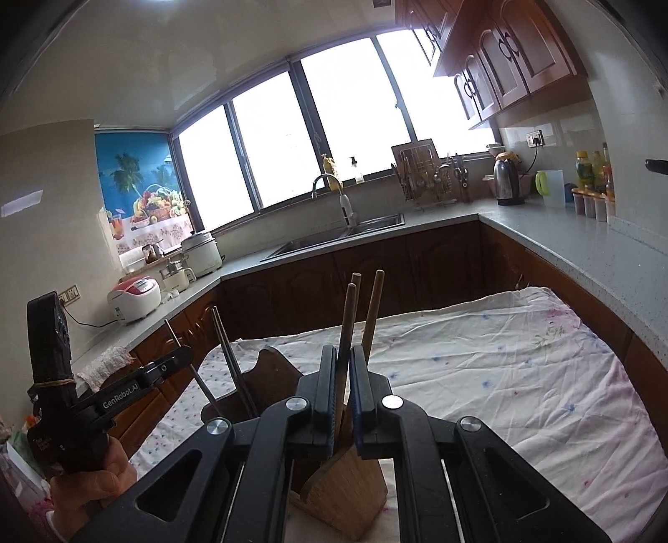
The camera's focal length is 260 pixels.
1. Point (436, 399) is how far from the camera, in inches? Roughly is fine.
12
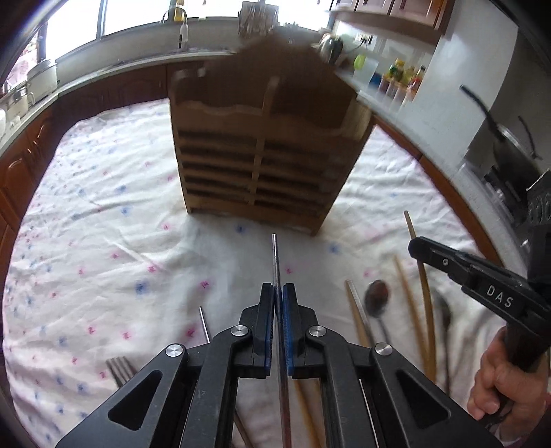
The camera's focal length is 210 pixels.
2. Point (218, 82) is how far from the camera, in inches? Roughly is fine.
6
